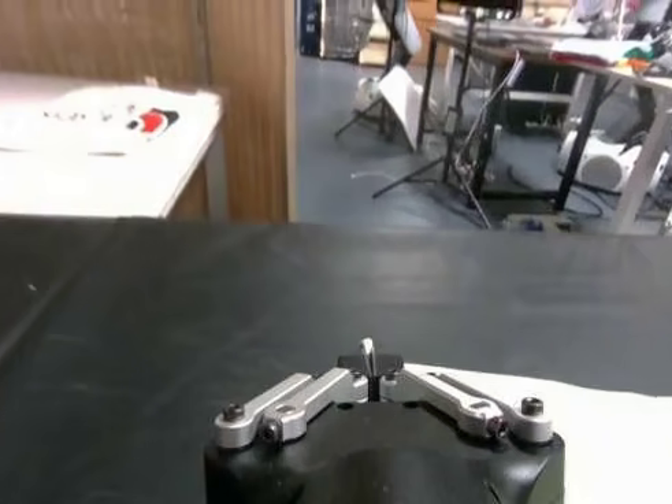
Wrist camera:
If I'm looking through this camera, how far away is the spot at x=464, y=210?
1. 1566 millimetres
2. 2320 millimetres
2. 2320 millimetres
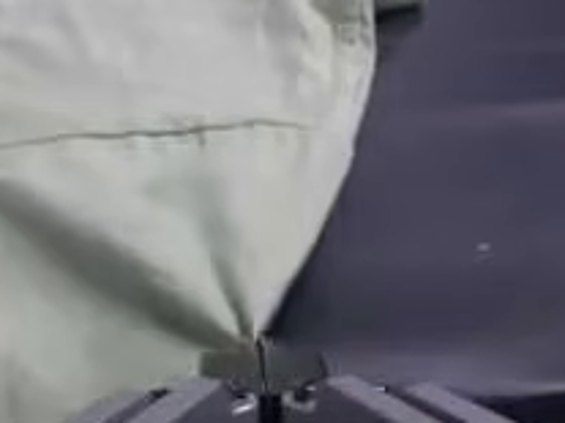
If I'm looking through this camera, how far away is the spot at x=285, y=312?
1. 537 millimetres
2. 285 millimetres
2. 285 millimetres
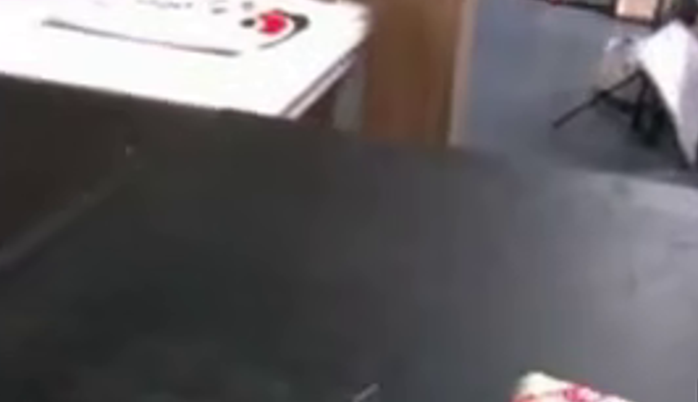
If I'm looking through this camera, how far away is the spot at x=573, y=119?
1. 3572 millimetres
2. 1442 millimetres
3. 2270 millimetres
1. 3572 millimetres
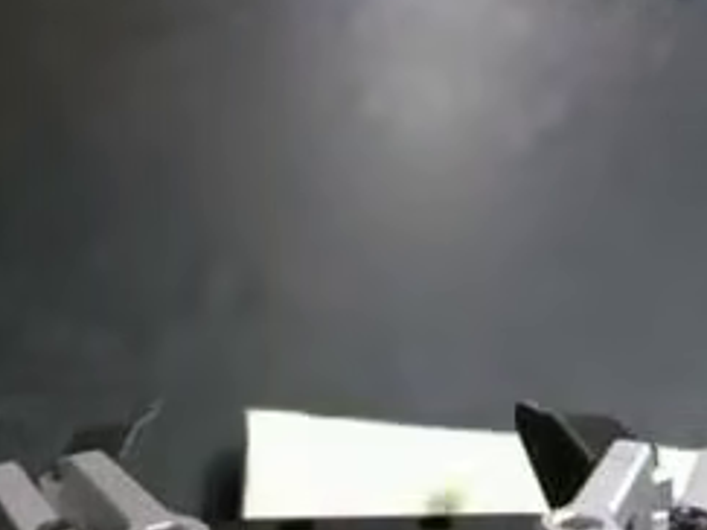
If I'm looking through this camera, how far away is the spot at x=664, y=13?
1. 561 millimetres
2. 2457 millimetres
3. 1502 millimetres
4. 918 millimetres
1. 561 millimetres
